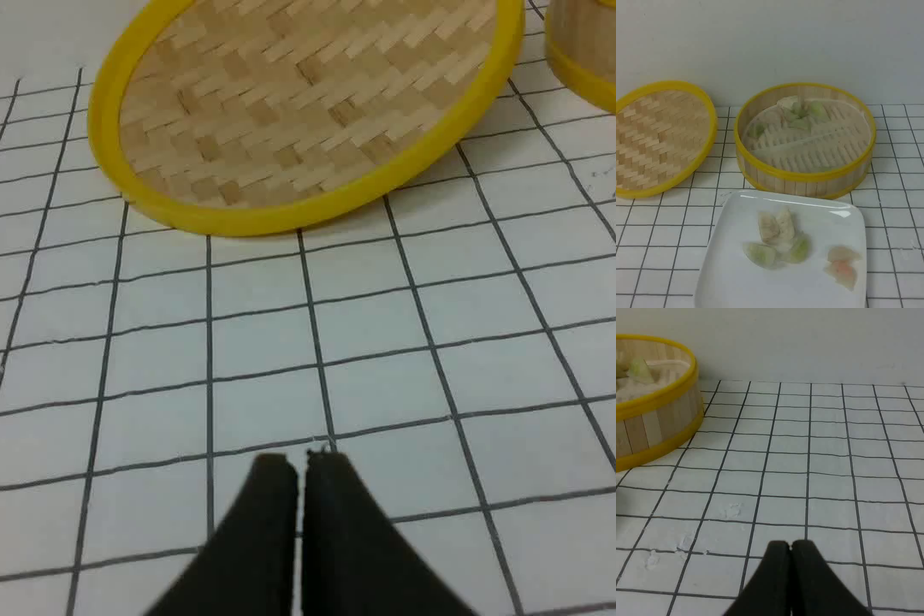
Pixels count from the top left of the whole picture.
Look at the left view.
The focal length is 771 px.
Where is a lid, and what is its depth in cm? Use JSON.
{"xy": [305, 110], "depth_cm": 43.1}
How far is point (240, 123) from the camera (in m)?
0.435
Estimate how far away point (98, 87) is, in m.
0.454
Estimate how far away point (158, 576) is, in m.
0.257
